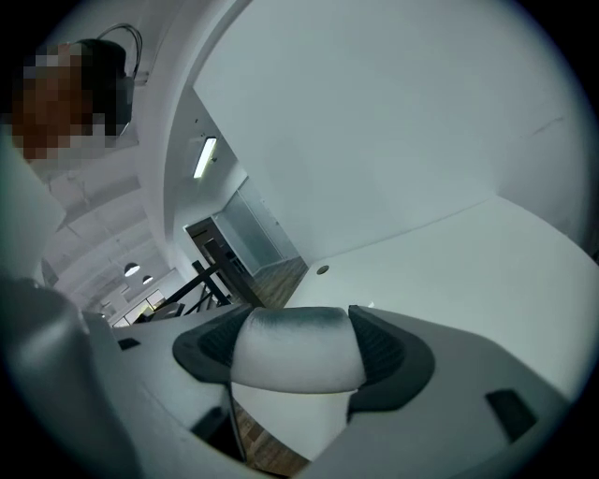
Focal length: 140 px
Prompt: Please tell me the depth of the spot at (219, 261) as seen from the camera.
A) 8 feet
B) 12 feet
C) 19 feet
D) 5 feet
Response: D)

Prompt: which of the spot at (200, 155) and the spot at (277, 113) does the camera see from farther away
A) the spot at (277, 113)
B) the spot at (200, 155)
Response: B)

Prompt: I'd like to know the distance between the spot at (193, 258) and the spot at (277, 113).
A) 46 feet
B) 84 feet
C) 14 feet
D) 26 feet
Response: C)

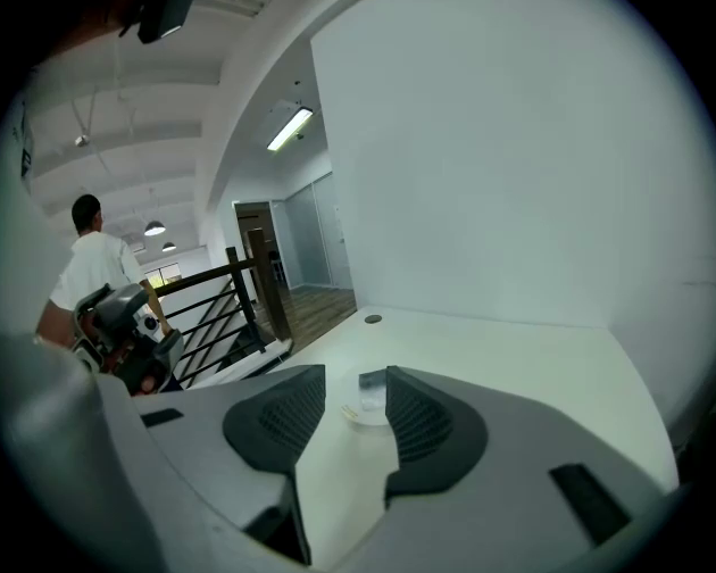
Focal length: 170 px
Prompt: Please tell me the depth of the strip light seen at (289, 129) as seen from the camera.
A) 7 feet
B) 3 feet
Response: A)

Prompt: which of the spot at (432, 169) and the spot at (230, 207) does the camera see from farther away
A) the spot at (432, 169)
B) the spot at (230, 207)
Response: B)

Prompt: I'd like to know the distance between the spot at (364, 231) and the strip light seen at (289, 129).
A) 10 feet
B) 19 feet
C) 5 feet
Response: A)

